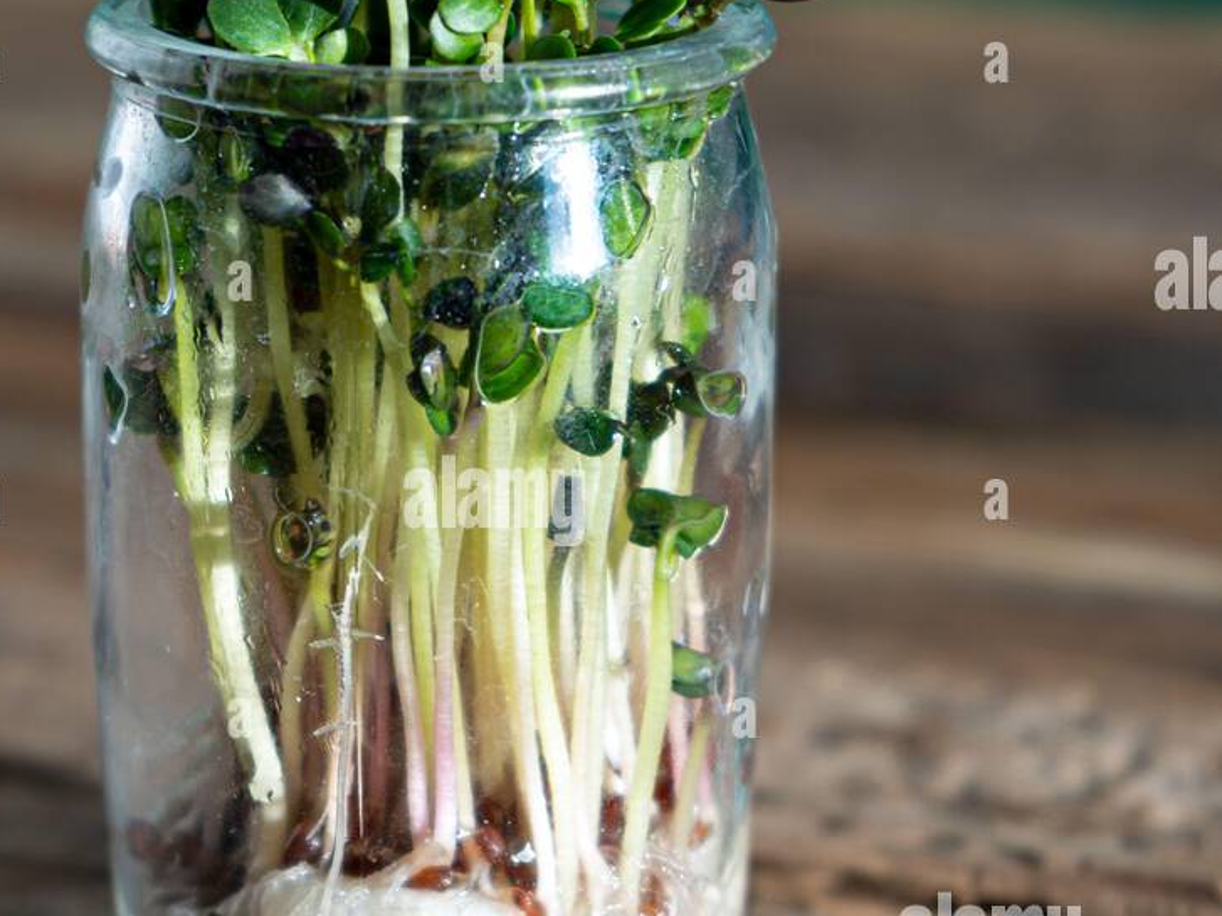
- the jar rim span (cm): 5
